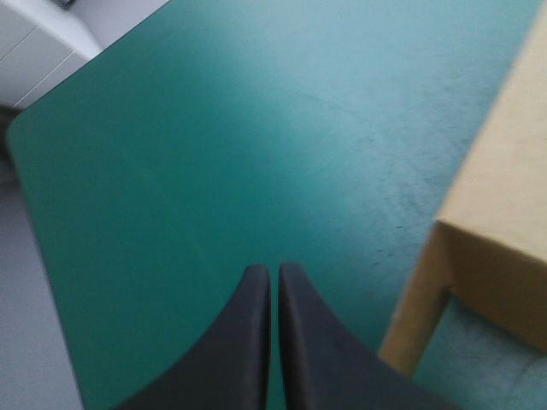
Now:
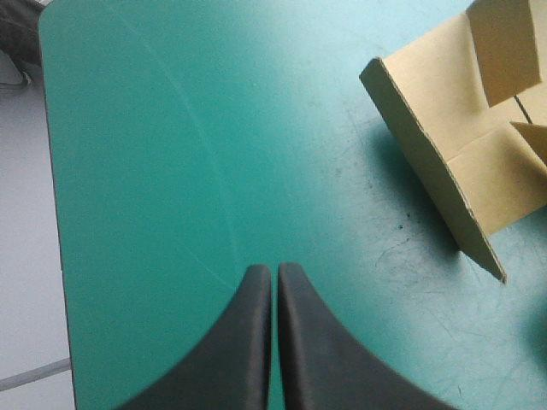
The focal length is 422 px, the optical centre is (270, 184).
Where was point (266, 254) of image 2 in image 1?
hidden
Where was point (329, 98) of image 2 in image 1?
[277, 151]
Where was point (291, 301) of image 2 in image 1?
on the gripper
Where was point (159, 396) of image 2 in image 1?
on the gripper
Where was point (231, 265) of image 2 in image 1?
hidden
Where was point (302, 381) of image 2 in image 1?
on the gripper
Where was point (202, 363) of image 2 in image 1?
on the gripper
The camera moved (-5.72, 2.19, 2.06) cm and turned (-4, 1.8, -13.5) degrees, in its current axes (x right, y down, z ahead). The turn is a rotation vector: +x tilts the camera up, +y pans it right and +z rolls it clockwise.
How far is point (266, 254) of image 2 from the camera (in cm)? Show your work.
Match in image 1: hidden, so can't triangulate
Depth by eye: about 41.4 cm
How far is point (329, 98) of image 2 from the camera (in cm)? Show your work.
Match in image 1: (277, 151)
Lens distortion: small
Corrected for the turn = (277, 151) rotated by (4, -1.8, 13.5) degrees = (275, 122)
Shift in x = 275 - 329 = -54 px
Pixels from centre = 275 - 270 = 5 px
Depth = (focal length * move right - pixels from centre * move ahead) / shift = (422 * (-5.72) - 5 * 2.06) / (-54) = (-2413.84 - 10.3) / (-54) = -2424.14 / (-54) = 44.9 cm
